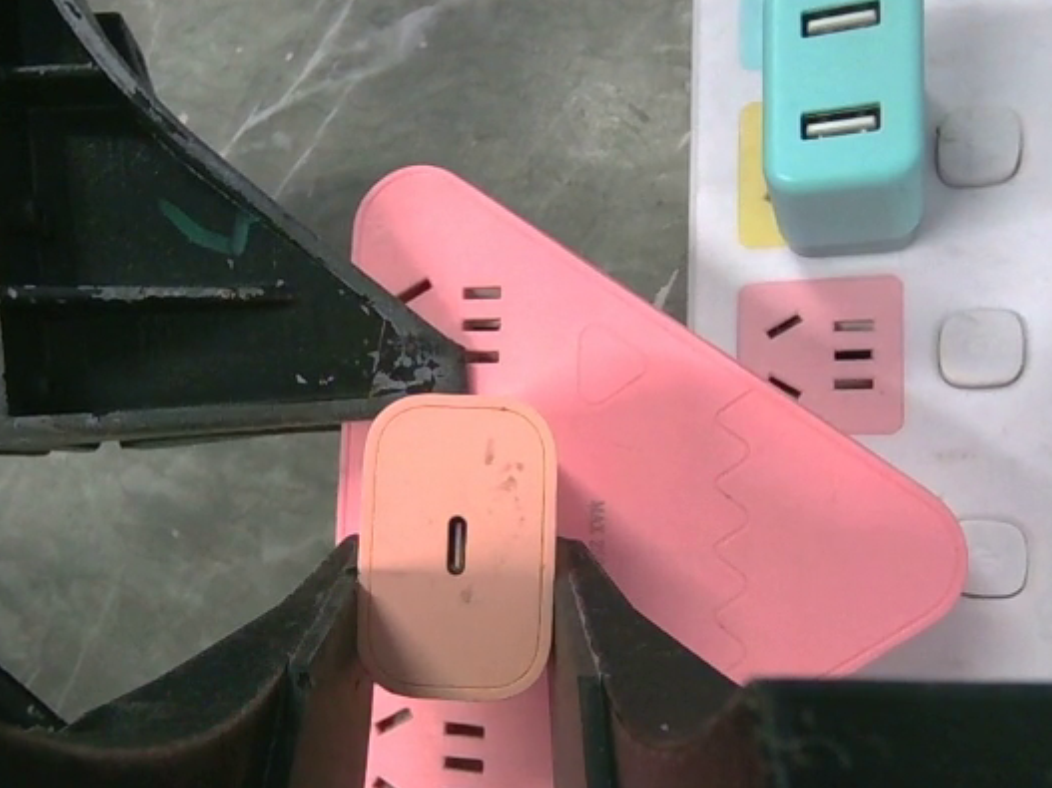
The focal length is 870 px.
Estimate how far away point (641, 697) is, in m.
0.08
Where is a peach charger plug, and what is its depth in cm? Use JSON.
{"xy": [458, 545], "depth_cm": 12.6}
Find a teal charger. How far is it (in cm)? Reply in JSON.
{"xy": [841, 112], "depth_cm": 14.5}
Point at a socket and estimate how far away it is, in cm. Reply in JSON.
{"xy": [1021, 376], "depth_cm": 16.9}
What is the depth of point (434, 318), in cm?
17.0
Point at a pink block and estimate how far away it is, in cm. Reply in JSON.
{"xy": [719, 513], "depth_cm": 15.0}
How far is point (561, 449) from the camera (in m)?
0.16
